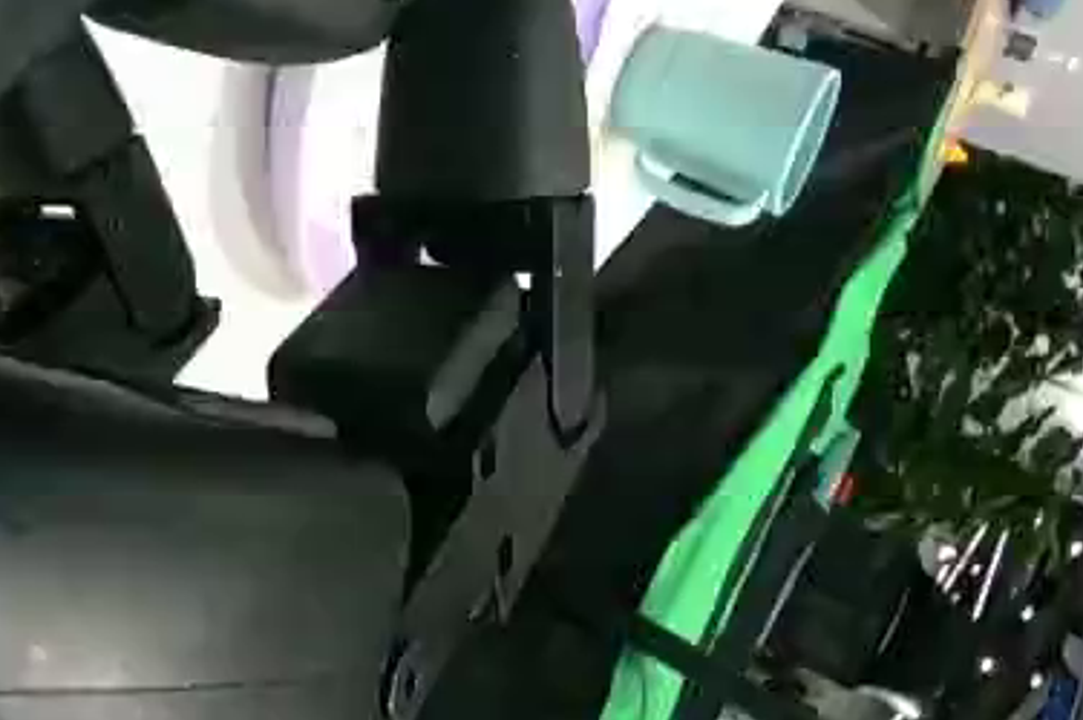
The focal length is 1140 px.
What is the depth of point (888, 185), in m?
1.066
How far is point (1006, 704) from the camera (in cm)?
428.1
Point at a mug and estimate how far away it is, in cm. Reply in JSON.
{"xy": [733, 119], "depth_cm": 53.5}
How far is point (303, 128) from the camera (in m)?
0.292
